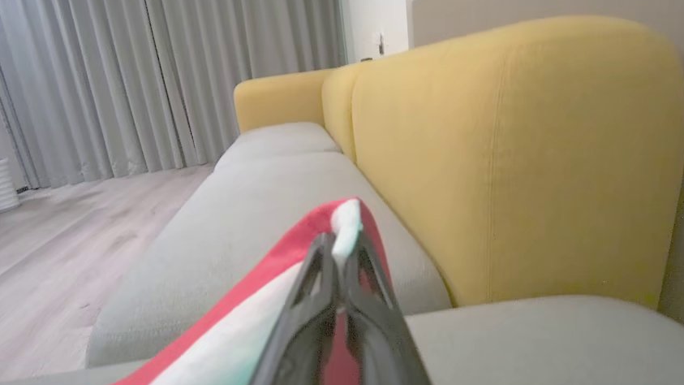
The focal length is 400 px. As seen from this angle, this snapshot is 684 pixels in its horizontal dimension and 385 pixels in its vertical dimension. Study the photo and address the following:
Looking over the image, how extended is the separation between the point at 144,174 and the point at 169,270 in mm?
3235

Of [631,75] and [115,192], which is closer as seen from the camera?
[631,75]

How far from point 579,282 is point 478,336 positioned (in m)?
0.248

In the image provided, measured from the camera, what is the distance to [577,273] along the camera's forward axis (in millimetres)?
551

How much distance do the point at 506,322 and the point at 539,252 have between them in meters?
0.156

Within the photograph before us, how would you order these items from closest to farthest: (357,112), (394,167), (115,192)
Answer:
(394,167) → (357,112) → (115,192)

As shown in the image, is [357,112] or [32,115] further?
[32,115]

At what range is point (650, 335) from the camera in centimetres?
38.6

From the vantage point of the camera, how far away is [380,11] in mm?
2174

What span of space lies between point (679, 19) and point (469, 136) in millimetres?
336

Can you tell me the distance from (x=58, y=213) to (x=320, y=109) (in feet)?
6.130

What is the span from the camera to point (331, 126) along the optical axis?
2.141m

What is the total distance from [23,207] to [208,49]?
1.881 meters

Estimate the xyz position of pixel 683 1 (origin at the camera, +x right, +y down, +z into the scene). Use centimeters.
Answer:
(46.5, -26.0, 54.4)

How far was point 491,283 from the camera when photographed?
0.568m

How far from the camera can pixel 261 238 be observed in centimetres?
73.3

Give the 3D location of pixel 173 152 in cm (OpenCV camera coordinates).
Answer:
(-151.1, -35.7, 359.3)

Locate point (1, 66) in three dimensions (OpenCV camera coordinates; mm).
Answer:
(-2781, -1033, 3214)

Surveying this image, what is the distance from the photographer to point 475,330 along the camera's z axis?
1.355 feet

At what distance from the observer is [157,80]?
3426 mm

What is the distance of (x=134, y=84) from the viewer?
3408 millimetres

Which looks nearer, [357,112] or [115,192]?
[357,112]

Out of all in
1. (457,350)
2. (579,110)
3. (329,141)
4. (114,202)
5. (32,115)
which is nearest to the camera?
(457,350)
